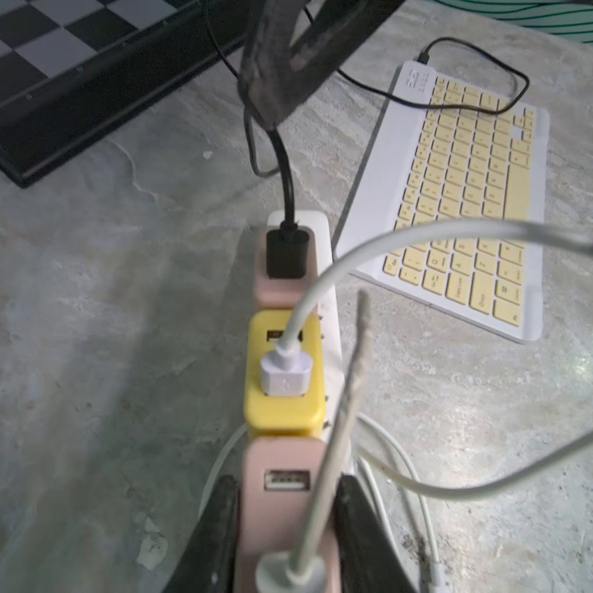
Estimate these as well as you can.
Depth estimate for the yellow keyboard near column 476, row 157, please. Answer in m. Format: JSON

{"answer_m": 0.291}

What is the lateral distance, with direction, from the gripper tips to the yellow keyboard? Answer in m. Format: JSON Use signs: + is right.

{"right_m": 0.169}

